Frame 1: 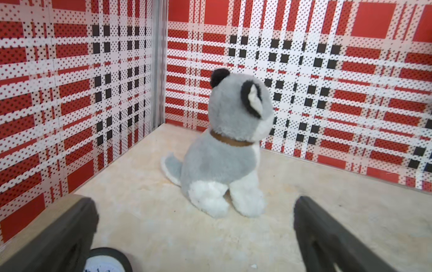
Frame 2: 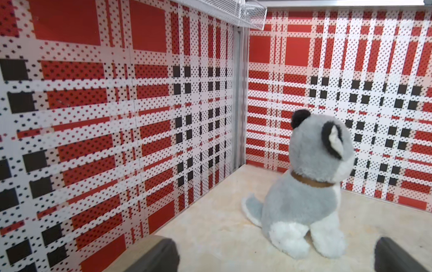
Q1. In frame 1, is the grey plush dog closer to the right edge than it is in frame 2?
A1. No.

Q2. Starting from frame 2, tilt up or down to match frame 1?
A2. Down.

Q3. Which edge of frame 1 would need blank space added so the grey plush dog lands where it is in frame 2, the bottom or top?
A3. Top.

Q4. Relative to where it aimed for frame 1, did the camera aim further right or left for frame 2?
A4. Left.

